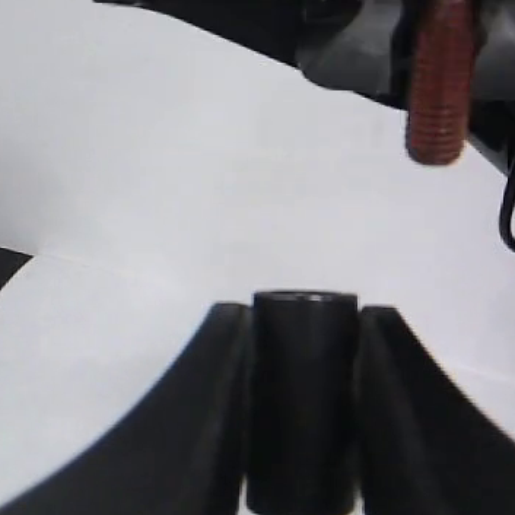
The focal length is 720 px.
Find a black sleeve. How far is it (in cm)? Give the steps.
Position in the image: (302, 429)
Opposite edges: (252, 406), (354, 407)
Size in the image = sqrt((354 - 252)**2 + (407 - 406)**2) = 102 px
Actual size ~ 1.5 cm
Depth = focal length * actual size / size in the image = 720 * 1.5 / 102 = 10.6 cm
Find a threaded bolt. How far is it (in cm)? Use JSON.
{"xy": [436, 108], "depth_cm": 9.8}
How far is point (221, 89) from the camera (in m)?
0.678
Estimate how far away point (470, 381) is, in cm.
76.9
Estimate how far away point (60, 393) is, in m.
0.620
